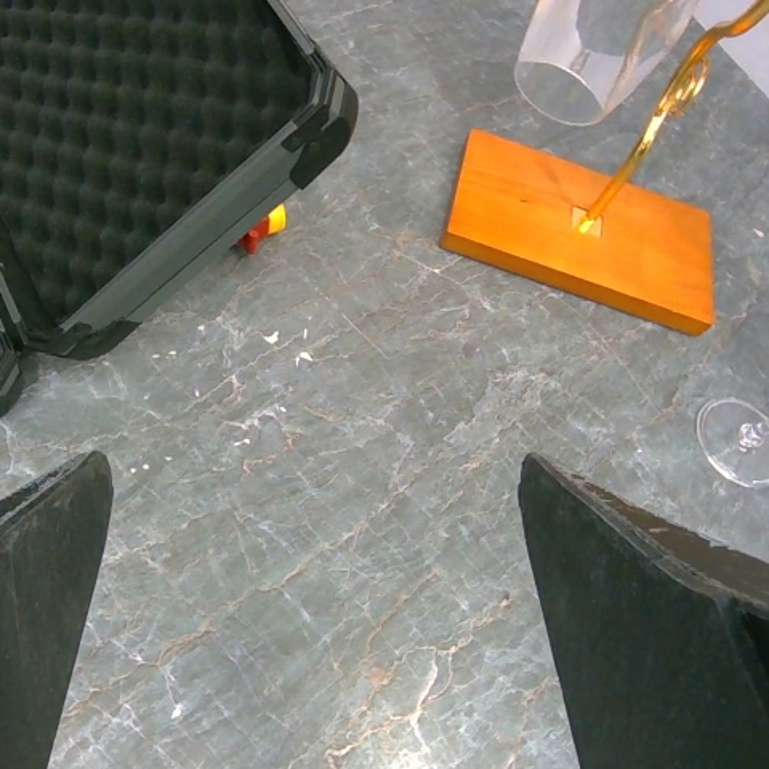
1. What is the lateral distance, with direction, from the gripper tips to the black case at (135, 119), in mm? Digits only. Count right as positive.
-100
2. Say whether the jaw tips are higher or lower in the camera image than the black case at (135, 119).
lower
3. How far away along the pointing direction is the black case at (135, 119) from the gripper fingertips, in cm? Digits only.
26.7
